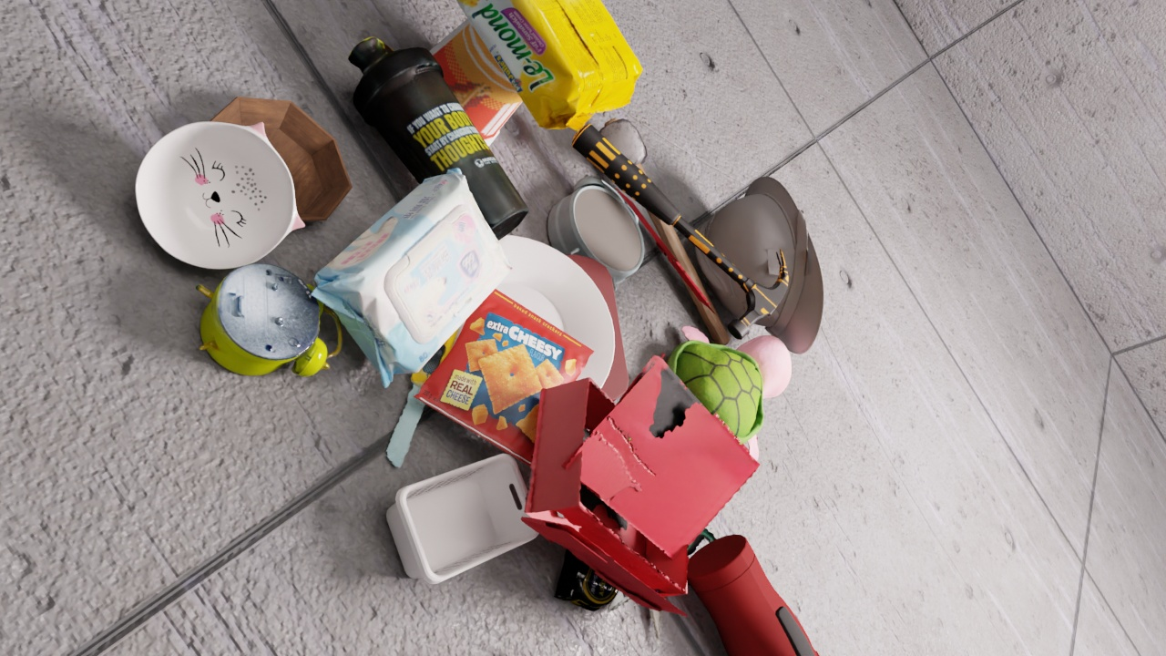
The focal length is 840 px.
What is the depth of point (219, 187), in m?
0.646
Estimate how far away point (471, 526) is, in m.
0.693
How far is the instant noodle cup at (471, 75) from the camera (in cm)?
92.1
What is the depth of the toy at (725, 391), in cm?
101.9
